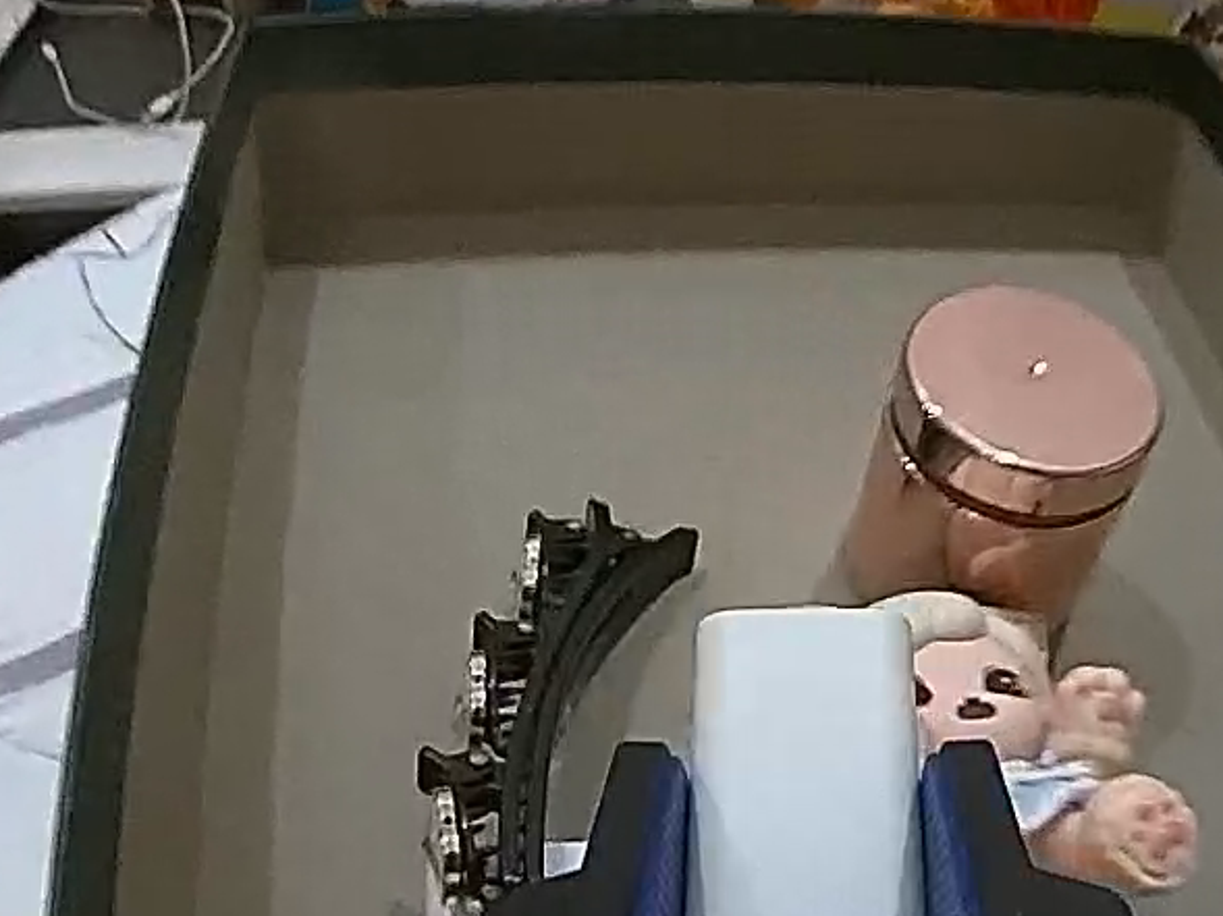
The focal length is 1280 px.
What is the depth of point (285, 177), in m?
0.275
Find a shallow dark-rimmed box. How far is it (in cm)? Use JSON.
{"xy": [480, 271], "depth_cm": 29.3}
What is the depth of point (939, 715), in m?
0.180
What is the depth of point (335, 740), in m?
0.206
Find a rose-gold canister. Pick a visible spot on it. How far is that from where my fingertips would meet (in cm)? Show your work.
Where the fingertips would meet: pixel (788, 785), depth ≈ 13.1 cm
Rose-gold canister: pixel (1022, 410), depth ≈ 20.6 cm
Ahead = object depth - fingertip depth = 20.6 - 13.1 = 7.5 cm
Right of the fingertips ≈ 3.8 cm
Down from the fingertips ≈ -4.2 cm
Straight-line distance = √(ahead² + right² + down²) = √(7.5² + 3.8² + (-4.2)²) = 9.4 cm
